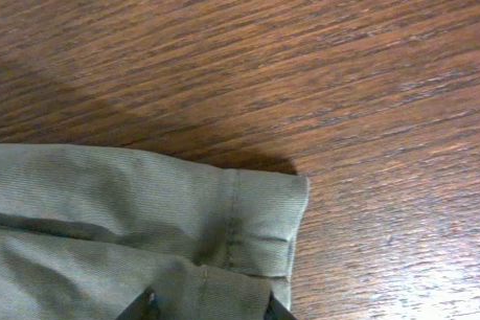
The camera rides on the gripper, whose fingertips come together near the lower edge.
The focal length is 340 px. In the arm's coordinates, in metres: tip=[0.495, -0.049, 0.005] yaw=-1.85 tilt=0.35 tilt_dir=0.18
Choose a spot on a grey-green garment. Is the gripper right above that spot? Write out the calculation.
Grey-green garment: pixel (30, 233)
Going straight down, the gripper lands at: (204, 311)
Offset right in the picture: about -0.056 m
Offset up in the picture: about 0.018 m
Picture right, in the arm's axes = (cos(yaw), sin(yaw)) = (cos(-1.85), sin(-1.85)) = (-0.276, -0.961)
Picture up, in the arm's axes = (-sin(yaw), cos(yaw)) = (0.961, -0.276)
Move = offset right * picture right + offset up * picture up = -0.056 * (-0.276, -0.961) + 0.018 * (0.961, -0.276) = (0.033, 0.049) m
Target = tip + move = (0.495, -0.049) + (0.033, 0.049) = (0.528, 0.000) m
Distance to move = sqrt(0.033^2 + 0.049^2) = 0.059 m
Lined up (within 0.02 m)? 0.059 >= 0.02, so no
